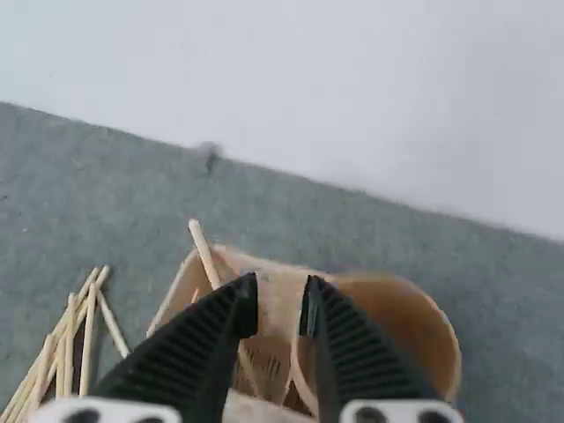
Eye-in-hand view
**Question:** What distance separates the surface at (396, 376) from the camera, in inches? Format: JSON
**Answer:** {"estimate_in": 3.4}

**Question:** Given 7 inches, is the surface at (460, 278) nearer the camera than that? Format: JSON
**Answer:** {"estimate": false}

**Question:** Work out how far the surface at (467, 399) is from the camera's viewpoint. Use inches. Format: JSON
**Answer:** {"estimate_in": 13.1}

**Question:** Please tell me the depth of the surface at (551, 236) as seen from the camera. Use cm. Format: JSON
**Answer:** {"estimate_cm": 42.1}

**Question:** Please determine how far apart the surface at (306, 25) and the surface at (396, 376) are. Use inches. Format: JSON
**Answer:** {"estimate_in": 12.1}

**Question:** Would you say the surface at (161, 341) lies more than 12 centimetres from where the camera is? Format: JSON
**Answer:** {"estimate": false}

